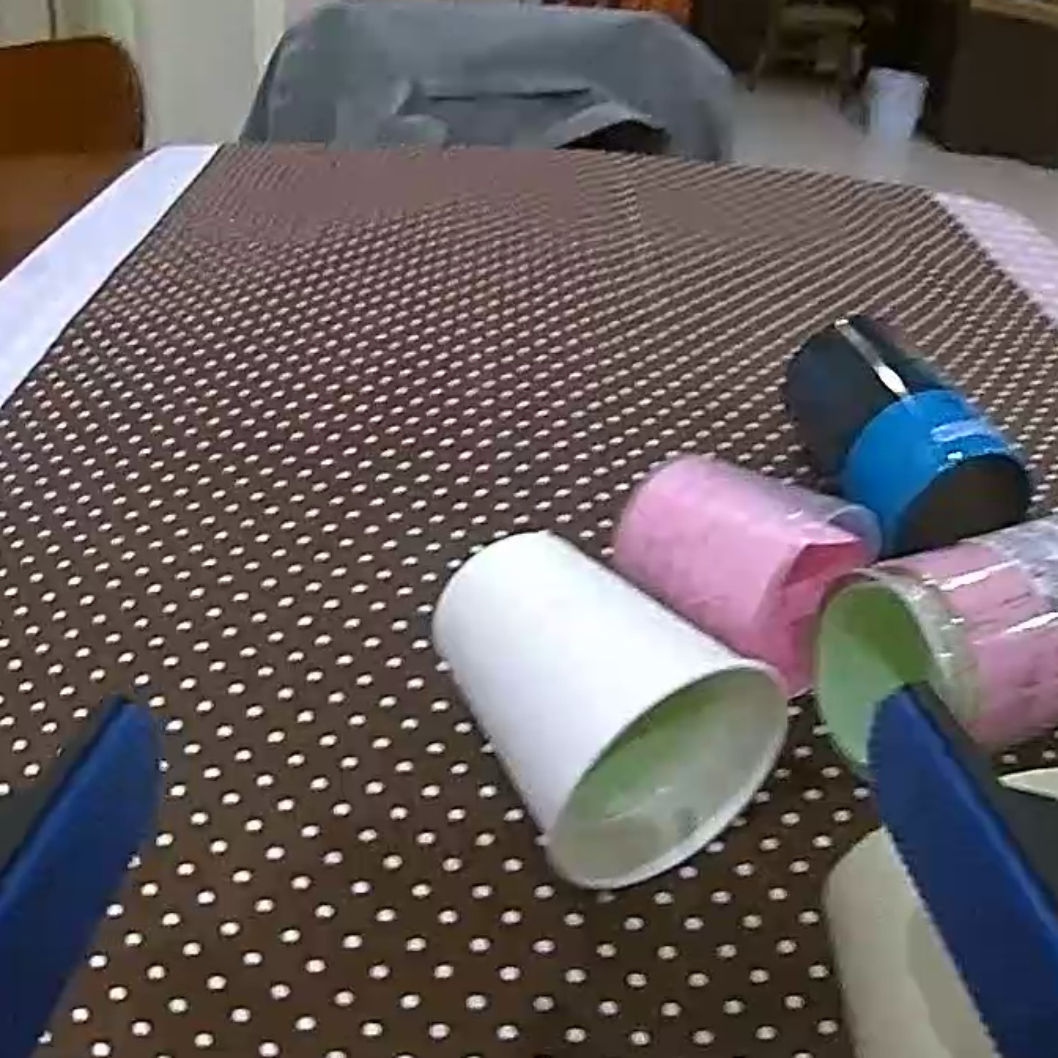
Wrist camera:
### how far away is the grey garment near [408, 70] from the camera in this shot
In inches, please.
approx. 37.8 in

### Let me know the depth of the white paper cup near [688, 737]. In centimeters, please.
approx. 25.4 cm

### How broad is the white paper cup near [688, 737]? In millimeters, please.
approx. 60 mm

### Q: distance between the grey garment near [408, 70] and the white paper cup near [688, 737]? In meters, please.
approx. 0.861 m

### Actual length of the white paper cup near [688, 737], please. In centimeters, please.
approx. 10.1 cm

